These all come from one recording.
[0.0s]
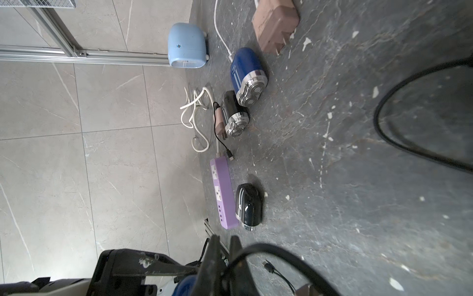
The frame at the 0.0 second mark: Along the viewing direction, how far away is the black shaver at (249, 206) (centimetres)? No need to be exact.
28 cm.
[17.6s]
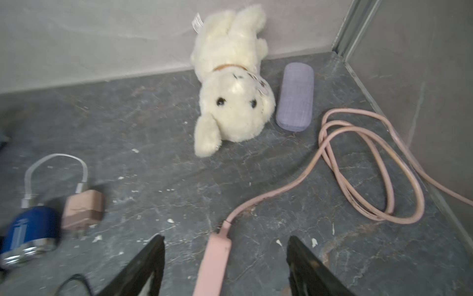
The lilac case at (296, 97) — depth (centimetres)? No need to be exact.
31 cm.
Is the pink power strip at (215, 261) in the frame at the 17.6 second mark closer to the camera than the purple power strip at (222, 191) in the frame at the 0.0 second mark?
Yep.
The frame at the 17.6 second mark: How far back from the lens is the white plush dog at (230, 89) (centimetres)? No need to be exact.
25 cm.
